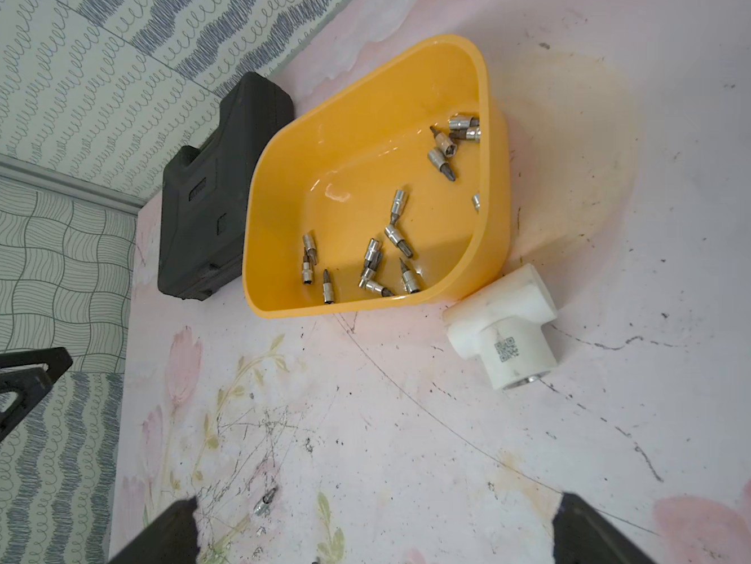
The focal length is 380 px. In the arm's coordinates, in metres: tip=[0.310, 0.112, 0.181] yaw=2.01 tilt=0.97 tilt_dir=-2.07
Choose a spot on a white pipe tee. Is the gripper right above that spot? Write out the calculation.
White pipe tee: at (501, 327)
Going straight down, the gripper lands at: (561, 459)
Gap right in the image ≈ -0.014 m
Gap up in the image ≈ 0.069 m
Image right, in the arm's axes = (cos(yaw), sin(yaw)) = (cos(2.01), sin(2.01)) = (-0.425, 0.905)
Image up, in the arm's axes = (-sin(yaw), cos(yaw)) = (-0.905, -0.425)
Move = gap right * image right + gap up * image up = -0.014 * (-0.425, 0.905) + 0.069 * (-0.905, -0.425) = (-0.056, -0.042) m
New position = tip + move = (0.310, 0.112) + (-0.056, -0.042) = (0.254, 0.070) m
Length of the move = sqrt((-0.056)^2 + (-0.042)^2) = 0.070 m
Lined up (within 0.02 m)? 0.070 >= 0.02, so no
